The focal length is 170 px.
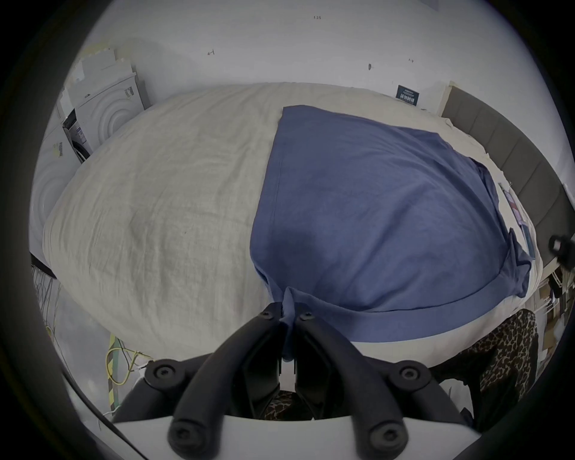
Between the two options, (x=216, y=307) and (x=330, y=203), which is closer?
(x=216, y=307)

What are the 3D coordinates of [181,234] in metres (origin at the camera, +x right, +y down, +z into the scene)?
(-0.115, 0.004, 0.162)

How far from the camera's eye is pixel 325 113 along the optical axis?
346mm

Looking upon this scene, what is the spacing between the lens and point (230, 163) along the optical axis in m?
0.225

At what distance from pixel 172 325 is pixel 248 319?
2.93 inches

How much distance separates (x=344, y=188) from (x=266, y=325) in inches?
7.12

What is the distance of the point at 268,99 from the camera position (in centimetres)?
41.6

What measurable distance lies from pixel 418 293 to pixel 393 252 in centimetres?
5.2

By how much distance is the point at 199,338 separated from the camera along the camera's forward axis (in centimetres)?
11.1

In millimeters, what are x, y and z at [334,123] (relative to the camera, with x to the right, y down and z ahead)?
(101, -232, 313)

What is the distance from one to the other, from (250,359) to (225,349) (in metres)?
0.011

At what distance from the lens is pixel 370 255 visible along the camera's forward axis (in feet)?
0.493

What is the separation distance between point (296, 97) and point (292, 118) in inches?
8.56

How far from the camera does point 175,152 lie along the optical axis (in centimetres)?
25.6

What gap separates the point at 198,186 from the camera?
7.91 inches

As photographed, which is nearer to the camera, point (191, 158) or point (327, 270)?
point (327, 270)

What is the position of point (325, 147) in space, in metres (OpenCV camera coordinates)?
(0.061, -0.137, 0.254)

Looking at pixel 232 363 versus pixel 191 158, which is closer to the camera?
pixel 232 363

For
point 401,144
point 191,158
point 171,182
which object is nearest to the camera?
point 171,182

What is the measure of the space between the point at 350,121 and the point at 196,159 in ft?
1.110

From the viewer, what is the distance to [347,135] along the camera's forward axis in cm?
28.6

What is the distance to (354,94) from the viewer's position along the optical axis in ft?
1.822

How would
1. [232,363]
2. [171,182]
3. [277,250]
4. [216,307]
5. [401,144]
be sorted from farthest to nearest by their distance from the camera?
[401,144]
[171,182]
[277,250]
[216,307]
[232,363]
